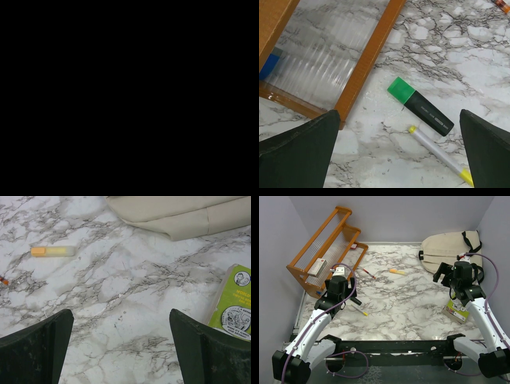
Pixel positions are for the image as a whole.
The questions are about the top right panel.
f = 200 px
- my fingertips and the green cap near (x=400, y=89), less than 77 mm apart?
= No.
